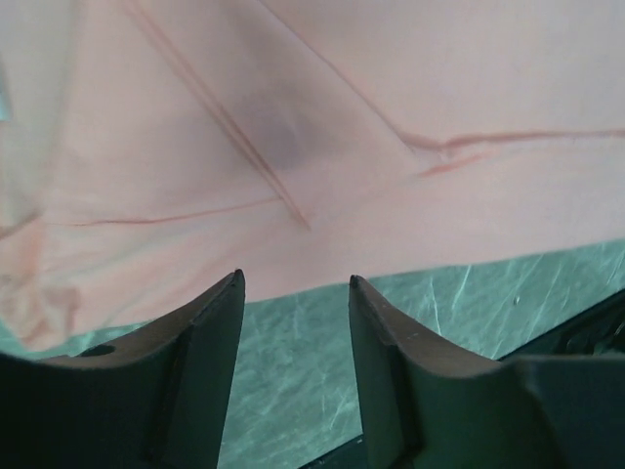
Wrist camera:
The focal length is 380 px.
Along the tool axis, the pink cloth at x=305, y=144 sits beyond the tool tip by 4.0 inches.
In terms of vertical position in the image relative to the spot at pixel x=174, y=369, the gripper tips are further up.
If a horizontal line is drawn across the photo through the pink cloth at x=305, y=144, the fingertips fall below it.
